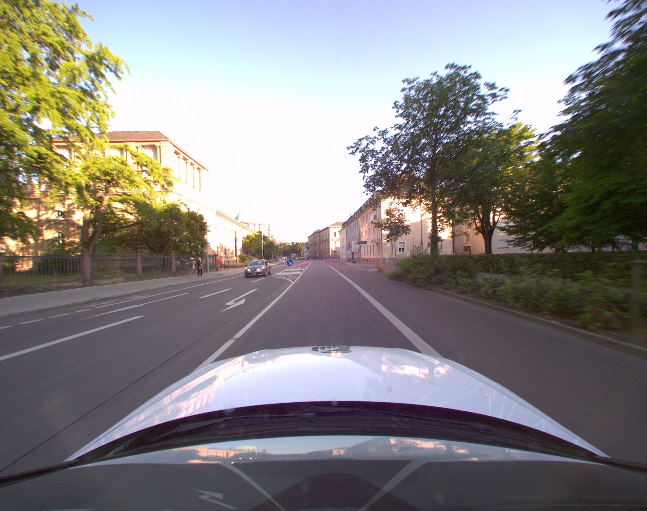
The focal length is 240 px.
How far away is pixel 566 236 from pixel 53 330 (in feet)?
63.0

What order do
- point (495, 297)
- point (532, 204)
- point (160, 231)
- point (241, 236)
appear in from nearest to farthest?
point (495, 297)
point (532, 204)
point (160, 231)
point (241, 236)

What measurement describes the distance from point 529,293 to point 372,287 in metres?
6.31

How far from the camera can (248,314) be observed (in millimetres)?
6478

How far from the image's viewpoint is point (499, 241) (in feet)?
132

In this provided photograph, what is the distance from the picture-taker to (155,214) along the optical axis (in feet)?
60.0

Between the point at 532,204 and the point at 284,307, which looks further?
the point at 532,204

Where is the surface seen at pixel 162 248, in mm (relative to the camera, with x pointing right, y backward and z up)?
(-18519, -27079, 652)

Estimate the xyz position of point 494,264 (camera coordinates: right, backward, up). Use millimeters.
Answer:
(11096, -16130, -669)

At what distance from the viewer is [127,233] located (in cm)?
2477

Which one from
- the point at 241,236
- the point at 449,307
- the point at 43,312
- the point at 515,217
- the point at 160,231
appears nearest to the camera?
the point at 449,307

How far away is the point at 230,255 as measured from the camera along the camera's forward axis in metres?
51.3

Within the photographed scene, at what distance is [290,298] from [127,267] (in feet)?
95.9

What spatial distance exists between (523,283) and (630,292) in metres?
1.82

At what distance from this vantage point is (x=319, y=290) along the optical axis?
1078cm

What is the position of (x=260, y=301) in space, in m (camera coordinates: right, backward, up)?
(-2.34, -8.42, -1.61)

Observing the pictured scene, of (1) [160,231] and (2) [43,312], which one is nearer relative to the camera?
(2) [43,312]

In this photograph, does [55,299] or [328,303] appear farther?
[55,299]

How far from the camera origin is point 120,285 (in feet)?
50.8

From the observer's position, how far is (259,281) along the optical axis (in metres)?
16.2

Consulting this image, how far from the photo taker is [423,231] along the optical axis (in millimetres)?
40461

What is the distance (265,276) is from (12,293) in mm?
13137

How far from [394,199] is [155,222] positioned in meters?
17.5
